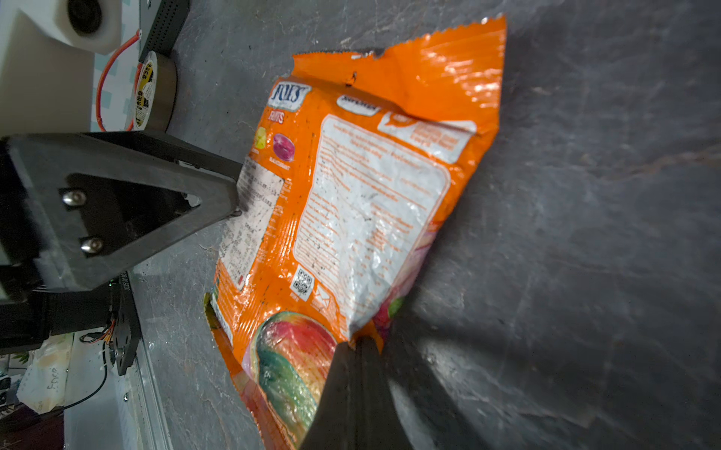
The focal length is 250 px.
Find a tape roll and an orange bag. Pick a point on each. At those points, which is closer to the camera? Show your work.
Tape roll: at (154, 92), depth ≈ 29.2 cm
Orange bag: at (376, 133), depth ≈ 8.9 cm
Comparison: 8.9 < 29.2
Closer: orange bag
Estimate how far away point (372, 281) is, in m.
0.091
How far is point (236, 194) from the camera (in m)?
0.134
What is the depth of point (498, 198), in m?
0.084
